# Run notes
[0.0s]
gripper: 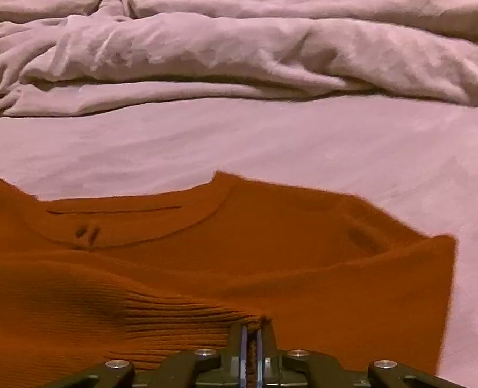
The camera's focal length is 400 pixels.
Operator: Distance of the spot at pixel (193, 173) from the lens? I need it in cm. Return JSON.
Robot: {"result_cm": 36.5}
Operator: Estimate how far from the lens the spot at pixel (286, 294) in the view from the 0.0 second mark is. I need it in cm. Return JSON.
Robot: {"result_cm": 22.4}
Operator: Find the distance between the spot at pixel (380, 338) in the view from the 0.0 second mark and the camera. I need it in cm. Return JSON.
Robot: {"result_cm": 18.5}
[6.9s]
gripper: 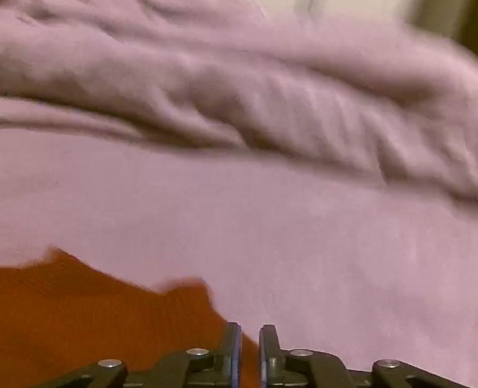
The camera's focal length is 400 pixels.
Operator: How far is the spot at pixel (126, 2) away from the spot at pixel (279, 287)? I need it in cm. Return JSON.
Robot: {"result_cm": 68.2}
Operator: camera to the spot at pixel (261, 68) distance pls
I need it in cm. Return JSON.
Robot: {"result_cm": 46.2}
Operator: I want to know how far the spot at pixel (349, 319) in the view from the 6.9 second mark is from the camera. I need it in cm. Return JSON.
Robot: {"result_cm": 24.7}
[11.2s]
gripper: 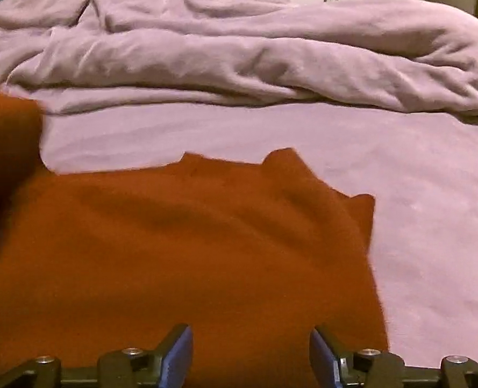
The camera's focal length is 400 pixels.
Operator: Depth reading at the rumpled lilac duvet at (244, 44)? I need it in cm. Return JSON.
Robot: {"result_cm": 61.3}
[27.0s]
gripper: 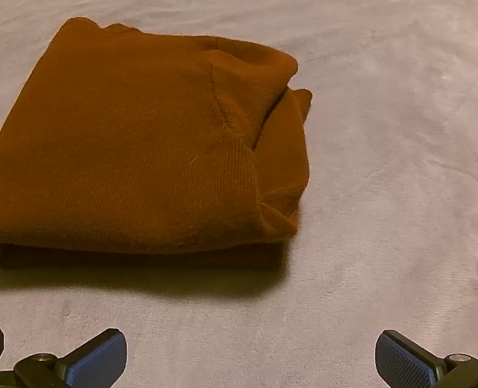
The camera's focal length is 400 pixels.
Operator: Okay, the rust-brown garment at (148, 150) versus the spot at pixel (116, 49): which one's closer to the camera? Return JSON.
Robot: {"result": "rust-brown garment at (148, 150)"}
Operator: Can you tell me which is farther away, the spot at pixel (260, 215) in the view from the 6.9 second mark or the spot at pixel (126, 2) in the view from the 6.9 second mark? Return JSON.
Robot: {"result": "spot at pixel (126, 2) in the view from the 6.9 second mark"}
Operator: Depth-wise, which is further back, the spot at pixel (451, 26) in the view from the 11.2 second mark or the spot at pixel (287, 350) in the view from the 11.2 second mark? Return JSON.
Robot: {"result": "spot at pixel (451, 26) in the view from the 11.2 second mark"}
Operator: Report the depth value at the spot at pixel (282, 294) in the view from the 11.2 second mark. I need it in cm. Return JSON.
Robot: {"result_cm": 21.2}
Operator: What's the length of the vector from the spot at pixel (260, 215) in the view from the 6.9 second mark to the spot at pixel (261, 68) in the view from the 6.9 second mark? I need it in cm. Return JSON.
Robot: {"result_cm": 20.8}
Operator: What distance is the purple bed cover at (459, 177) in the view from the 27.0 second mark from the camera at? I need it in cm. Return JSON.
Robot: {"result_cm": 30.4}
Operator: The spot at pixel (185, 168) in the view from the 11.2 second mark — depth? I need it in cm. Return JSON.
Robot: {"result_cm": 39.2}
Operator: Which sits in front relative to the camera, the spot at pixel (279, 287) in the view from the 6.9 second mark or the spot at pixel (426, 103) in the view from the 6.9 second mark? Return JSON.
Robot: {"result": "spot at pixel (279, 287) in the view from the 6.9 second mark"}
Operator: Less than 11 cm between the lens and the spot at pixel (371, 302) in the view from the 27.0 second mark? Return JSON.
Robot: {"result": false}
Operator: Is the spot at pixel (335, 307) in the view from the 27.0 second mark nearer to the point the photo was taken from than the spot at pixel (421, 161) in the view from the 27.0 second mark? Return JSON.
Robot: {"result": true}
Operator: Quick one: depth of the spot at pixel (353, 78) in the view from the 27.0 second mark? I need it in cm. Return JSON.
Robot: {"result_cm": 38.8}
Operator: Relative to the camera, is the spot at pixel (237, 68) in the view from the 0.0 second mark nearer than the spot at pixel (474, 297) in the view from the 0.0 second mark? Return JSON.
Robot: {"result": false}
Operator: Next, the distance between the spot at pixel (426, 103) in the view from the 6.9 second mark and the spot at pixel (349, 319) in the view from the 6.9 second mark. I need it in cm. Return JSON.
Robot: {"result_cm": 37.4}
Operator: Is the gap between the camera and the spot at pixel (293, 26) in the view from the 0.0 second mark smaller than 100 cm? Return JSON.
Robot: {"result": true}
